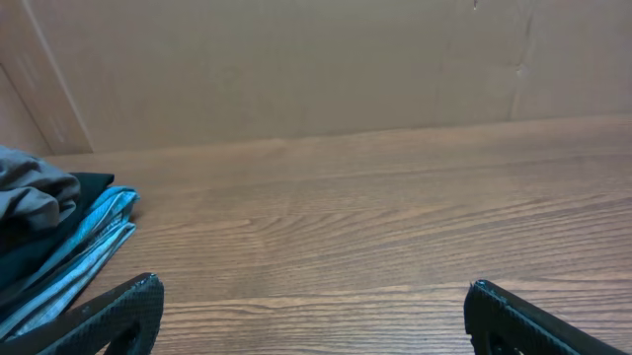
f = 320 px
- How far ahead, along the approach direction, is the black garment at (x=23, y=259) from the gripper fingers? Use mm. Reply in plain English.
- The remaining forward travel before the fingers are even with the black garment at (x=23, y=259) is 135 millimetres.
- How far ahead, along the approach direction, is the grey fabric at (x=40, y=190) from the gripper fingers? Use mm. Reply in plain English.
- The remaining forward travel before the fingers are even with the grey fabric at (x=40, y=190) is 175 millimetres.
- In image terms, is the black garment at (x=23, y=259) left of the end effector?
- yes
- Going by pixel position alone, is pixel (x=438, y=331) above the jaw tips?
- No.
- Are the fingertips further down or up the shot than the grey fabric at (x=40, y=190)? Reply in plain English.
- In the shot, the fingertips appear further down.
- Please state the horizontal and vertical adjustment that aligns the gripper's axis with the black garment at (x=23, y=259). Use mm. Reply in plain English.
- To center the black garment at (x=23, y=259) on the tool axis, the gripper moves 243 millimetres to the left and 104 millimetres down.
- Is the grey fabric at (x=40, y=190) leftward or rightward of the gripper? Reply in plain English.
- The grey fabric at (x=40, y=190) is positioned to the gripper's left.
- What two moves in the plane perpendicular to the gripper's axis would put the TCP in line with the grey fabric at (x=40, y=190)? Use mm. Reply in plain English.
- To line the gripper up with the grey fabric at (x=40, y=190) in its own frame, it should move 243 millimetres to the left and 61 millimetres down.
